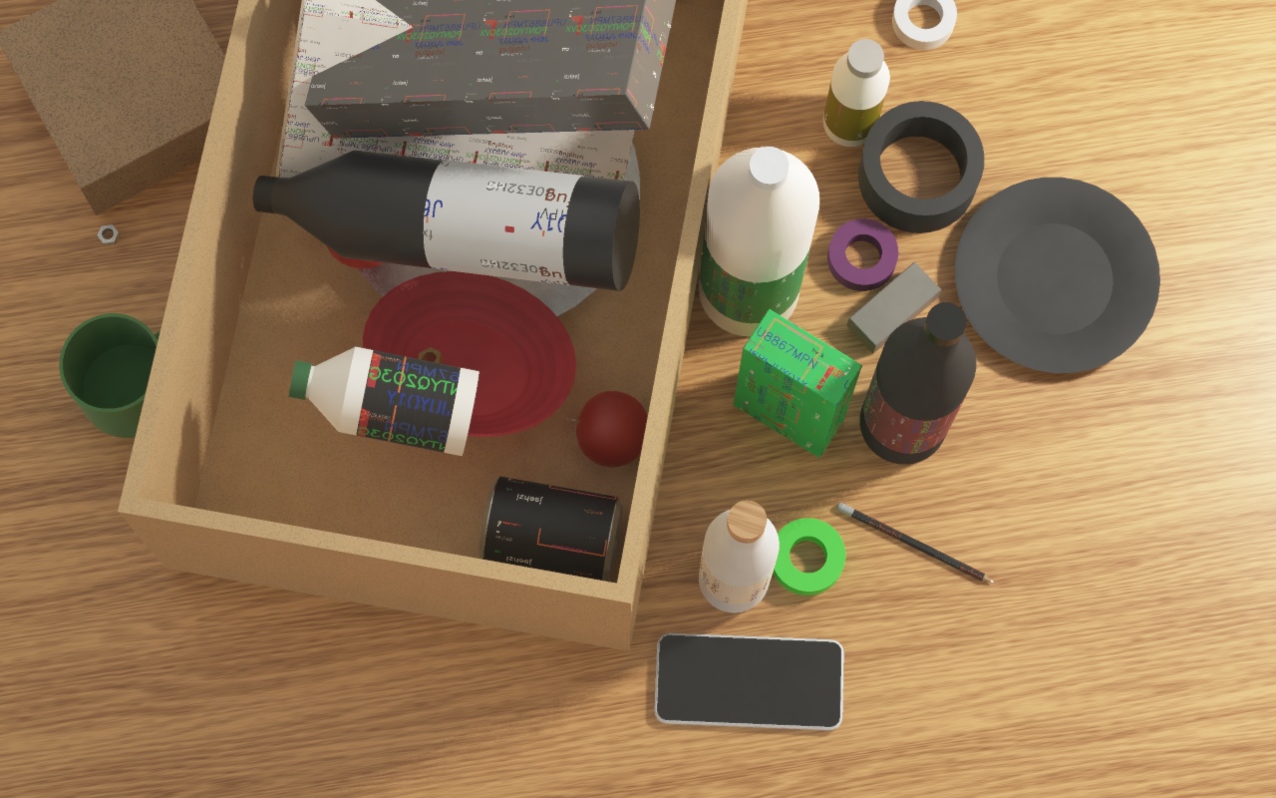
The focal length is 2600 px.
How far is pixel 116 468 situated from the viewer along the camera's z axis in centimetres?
223.0

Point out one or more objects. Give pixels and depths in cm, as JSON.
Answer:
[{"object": "plate", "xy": [1057, 274], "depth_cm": 227.9}, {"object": "box", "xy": [795, 383], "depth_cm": 208.1}]

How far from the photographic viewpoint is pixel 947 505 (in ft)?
7.311

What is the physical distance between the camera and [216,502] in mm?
2220

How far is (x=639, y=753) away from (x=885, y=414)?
35.0 centimetres

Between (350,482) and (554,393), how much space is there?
19.6 centimetres

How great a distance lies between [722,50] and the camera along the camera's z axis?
209.9 cm

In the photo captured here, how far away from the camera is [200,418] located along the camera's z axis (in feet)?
7.153

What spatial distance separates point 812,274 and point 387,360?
417 mm

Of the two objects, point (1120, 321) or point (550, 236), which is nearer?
point (550, 236)

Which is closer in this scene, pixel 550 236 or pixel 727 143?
pixel 550 236

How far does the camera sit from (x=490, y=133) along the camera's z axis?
2075 mm

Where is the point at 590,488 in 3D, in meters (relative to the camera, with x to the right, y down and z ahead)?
(-0.040, 0.076, 2.226)

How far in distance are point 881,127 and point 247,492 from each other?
63.2 centimetres

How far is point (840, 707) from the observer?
217.4 cm

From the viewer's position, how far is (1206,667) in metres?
2.194

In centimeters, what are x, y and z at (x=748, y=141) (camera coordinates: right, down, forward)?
(9.8, -22.9, 231.3)

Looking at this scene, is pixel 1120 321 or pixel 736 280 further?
pixel 1120 321
